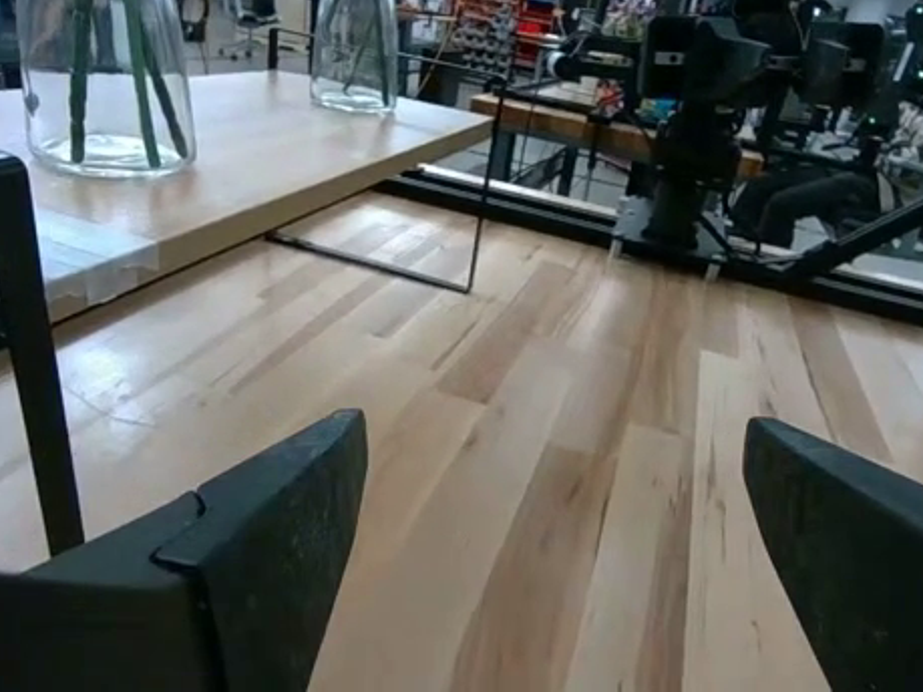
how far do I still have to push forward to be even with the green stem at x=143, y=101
0.164 metres.

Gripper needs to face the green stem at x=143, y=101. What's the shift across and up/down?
Left by 0.149 metres / up by 0.055 metres.

